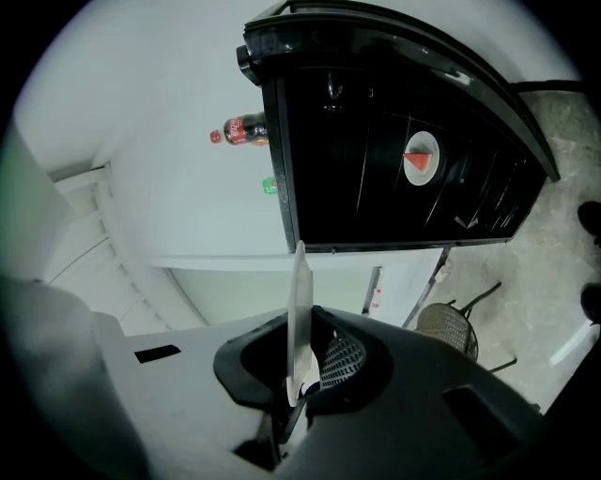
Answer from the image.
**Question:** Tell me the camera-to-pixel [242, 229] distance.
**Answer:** 722 millimetres

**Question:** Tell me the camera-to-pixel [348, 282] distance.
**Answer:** 1108 millimetres

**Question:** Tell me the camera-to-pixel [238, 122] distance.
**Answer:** 213 millimetres

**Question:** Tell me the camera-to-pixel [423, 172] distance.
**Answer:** 280 millimetres

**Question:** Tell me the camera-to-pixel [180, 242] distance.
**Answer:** 775 millimetres

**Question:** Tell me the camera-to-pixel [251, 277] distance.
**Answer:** 1105 millimetres

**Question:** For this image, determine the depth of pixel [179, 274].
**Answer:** 1185 millimetres

